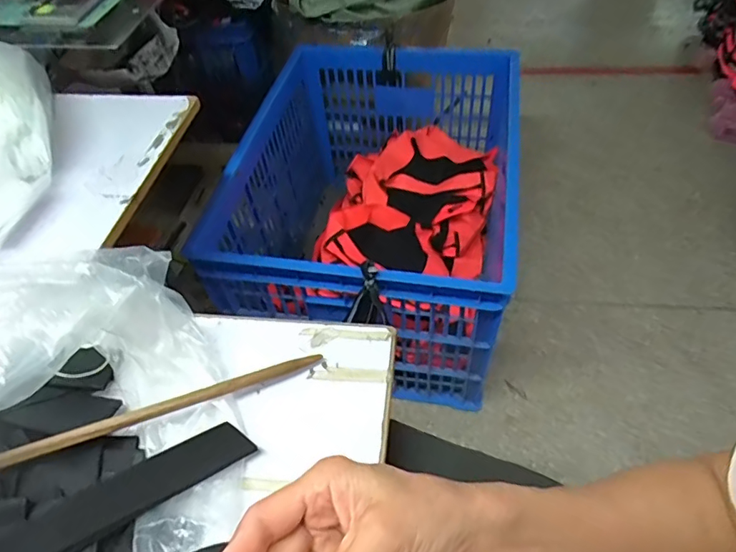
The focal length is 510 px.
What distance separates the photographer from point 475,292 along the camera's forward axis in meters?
0.886

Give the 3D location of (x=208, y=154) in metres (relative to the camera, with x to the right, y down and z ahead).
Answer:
(-0.521, -0.396, 1.656)

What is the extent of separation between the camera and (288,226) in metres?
1.433

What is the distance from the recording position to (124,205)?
0.625m

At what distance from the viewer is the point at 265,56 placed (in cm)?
159.6

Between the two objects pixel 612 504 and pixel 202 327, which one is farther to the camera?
pixel 202 327

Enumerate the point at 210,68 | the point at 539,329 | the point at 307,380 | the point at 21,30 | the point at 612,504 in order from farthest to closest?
the point at 210,68
the point at 539,329
the point at 21,30
the point at 307,380
the point at 612,504

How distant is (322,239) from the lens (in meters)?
1.224

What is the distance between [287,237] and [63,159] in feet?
2.475

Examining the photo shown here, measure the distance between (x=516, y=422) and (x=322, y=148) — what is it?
98.1 cm

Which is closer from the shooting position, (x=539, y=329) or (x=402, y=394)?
(x=402, y=394)

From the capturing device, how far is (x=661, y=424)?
3.885 ft

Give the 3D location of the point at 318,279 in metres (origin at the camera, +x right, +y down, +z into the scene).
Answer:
(-0.091, 0.006, 0.937)

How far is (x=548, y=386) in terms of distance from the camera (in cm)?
126.5

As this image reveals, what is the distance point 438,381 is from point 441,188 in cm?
52.1

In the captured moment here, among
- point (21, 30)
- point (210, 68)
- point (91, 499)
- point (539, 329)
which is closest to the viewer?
point (91, 499)

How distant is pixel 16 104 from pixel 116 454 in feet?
1.569

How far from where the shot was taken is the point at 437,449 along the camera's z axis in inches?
20.49

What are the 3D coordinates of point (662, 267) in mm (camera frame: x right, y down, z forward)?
(862, -24, 1485)

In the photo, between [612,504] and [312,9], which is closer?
[612,504]

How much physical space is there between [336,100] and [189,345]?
1.181 m

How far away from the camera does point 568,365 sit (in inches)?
50.99

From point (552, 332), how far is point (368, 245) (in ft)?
1.865
